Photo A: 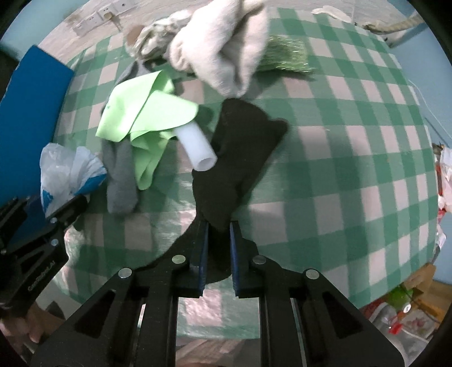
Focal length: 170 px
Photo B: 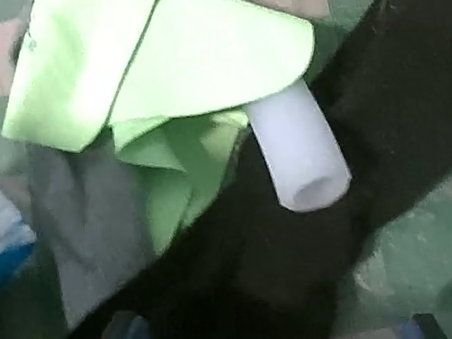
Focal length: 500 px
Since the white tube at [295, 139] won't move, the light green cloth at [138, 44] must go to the right in the image to meet it.
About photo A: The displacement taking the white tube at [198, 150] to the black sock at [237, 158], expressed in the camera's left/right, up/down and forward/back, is 1.2 inches right, 0.2 inches down and 0.1 inches forward.
